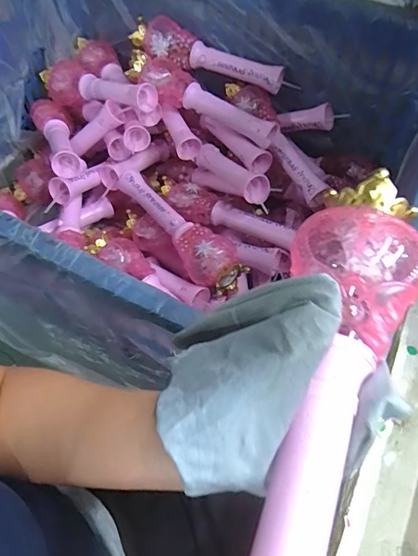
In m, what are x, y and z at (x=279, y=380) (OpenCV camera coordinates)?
(0.039, 0.057, 0.236)

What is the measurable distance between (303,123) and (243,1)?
0.235m

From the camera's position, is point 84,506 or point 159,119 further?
point 159,119

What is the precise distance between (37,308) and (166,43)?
1.842 feet

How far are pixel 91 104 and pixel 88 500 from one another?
769 millimetres

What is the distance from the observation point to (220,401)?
0.241 m

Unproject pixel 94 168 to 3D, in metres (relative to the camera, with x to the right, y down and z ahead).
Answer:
(-0.224, -0.213, 0.826)

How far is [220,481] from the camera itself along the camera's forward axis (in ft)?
0.788

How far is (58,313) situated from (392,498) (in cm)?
50.4

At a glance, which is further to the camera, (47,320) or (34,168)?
(34,168)

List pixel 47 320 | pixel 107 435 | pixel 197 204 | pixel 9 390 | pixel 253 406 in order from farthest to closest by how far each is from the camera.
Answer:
1. pixel 197 204
2. pixel 47 320
3. pixel 9 390
4. pixel 107 435
5. pixel 253 406

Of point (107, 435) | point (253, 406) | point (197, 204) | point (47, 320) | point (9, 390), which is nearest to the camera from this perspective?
point (253, 406)

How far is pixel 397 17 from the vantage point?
0.633 meters

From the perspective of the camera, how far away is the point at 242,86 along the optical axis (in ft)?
2.795

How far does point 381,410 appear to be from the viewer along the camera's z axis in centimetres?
24.6

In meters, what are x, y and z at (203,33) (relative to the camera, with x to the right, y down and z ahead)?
(-0.010, -0.464, 0.800)

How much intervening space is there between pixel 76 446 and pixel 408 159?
0.658 meters

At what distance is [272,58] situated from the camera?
0.804 m

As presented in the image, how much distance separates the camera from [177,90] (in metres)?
0.791

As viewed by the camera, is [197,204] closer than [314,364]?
No

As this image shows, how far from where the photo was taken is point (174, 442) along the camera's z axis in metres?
0.239

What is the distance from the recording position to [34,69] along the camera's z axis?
87.8 cm

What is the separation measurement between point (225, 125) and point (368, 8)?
295 mm
